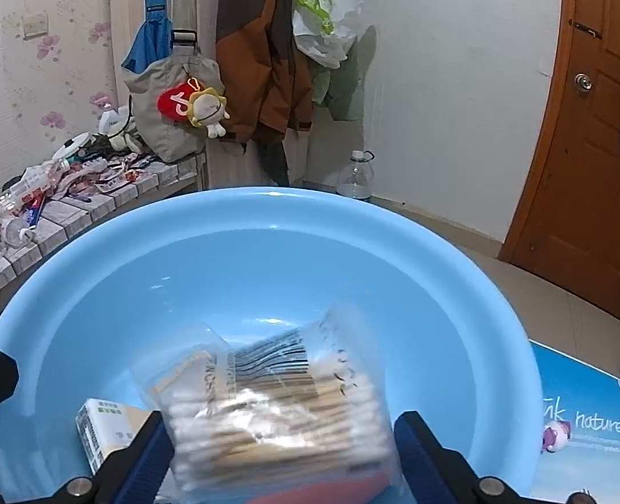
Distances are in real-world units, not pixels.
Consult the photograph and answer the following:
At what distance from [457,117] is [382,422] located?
1.47 m

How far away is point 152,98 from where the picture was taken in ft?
2.69

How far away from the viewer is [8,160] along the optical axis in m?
0.77

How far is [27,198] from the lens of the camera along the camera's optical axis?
0.70 m

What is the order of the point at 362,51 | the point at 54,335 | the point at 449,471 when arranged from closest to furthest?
the point at 449,471 < the point at 54,335 < the point at 362,51

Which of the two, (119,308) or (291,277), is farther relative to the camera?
(291,277)

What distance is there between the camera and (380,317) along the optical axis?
0.22 meters

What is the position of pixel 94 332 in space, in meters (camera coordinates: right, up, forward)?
(-0.130, -0.044, 0.180)

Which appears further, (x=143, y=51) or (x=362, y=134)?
(x=362, y=134)

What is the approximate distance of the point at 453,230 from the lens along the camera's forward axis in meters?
1.51

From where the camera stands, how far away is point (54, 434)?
4.50 inches

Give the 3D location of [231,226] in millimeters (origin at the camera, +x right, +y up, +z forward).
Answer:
(-54, 19, 244)

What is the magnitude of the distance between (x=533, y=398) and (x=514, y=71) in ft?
4.71

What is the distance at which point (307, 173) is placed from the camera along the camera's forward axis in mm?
1741

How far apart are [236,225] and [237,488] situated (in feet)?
0.61

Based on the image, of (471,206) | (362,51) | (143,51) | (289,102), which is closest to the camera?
(143,51)

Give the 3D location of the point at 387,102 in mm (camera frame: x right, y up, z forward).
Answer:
(334, 653, 1394)

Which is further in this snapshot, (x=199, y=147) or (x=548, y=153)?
(x=548, y=153)

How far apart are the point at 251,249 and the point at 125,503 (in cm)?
19.9

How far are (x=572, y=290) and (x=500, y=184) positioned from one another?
60.5 centimetres

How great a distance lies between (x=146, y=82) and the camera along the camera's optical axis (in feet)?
2.65

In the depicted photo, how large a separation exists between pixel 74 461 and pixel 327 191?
1654 millimetres

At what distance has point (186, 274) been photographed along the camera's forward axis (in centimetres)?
23.5
